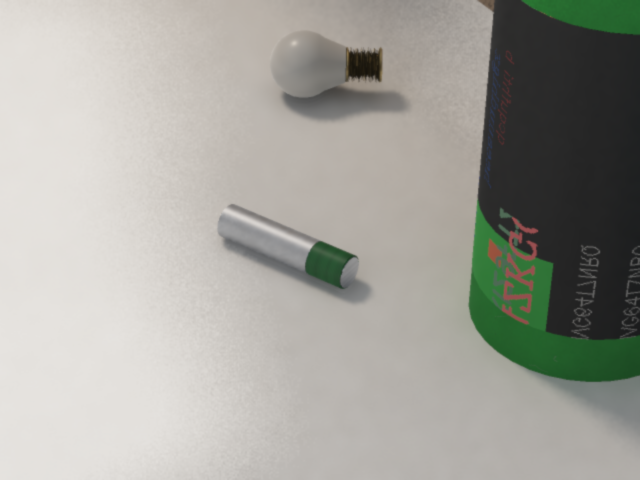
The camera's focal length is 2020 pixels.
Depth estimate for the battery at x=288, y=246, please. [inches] ~23.1 inches.
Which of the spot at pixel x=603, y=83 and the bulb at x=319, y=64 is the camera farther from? The bulb at x=319, y=64.
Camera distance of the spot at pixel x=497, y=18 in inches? ~20.4 inches.
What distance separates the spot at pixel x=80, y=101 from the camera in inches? ~26.1 inches.
